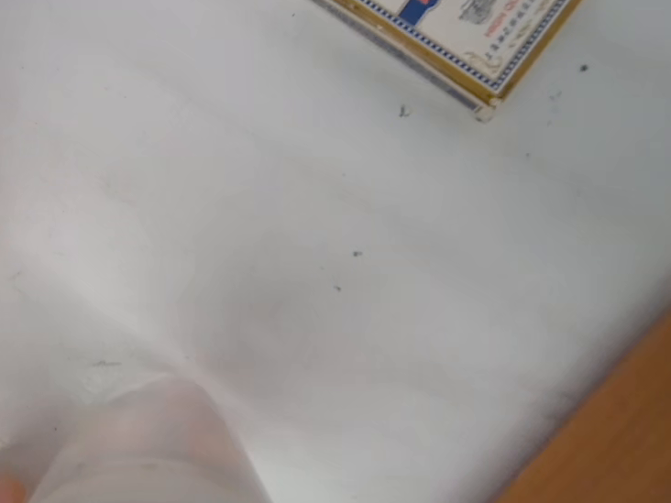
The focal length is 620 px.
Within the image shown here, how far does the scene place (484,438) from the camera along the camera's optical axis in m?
0.242

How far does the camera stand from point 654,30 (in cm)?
25.1

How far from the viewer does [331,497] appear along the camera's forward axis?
0.238m

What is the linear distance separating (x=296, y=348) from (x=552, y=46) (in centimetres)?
13.6

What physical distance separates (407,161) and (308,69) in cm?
5.0

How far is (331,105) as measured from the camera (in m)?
0.245

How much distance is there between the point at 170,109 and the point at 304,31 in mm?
60

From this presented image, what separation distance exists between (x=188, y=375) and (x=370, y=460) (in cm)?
7.1

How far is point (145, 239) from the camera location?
239 mm

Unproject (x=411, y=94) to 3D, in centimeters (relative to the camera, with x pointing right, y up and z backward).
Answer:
(2.5, 5.5, -24.6)

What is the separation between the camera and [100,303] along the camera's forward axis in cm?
23.7

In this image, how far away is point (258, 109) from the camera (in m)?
0.244

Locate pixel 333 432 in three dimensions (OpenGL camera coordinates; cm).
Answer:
(-0.4, -6.2, -23.9)

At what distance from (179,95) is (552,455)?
0.178 metres

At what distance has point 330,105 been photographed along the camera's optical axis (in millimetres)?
245

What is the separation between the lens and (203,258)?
0.786ft

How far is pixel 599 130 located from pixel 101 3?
0.194 meters

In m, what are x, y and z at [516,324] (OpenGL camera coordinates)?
(0.058, -0.023, -0.244)
